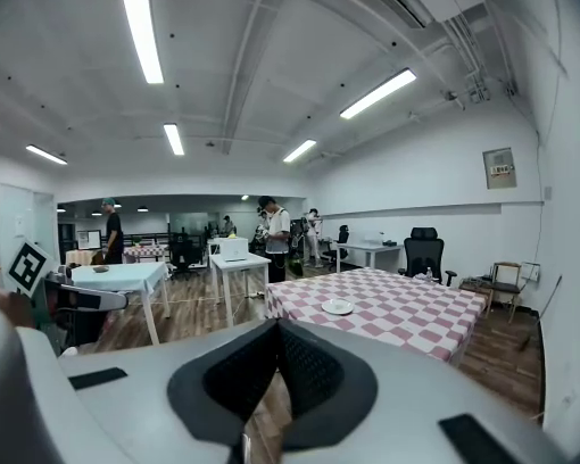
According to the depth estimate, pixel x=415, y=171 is 2.68 m from the camera.
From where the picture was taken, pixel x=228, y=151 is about 4.27 m away.
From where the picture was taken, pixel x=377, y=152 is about 3.38 m away.
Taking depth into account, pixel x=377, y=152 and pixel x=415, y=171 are 1.00 m apart.
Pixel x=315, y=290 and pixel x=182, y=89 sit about 3.62 m from each other.
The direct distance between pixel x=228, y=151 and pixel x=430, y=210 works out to 4.79 m.
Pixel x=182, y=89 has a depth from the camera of 2.15 m.
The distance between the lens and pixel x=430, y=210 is 2.53 m.
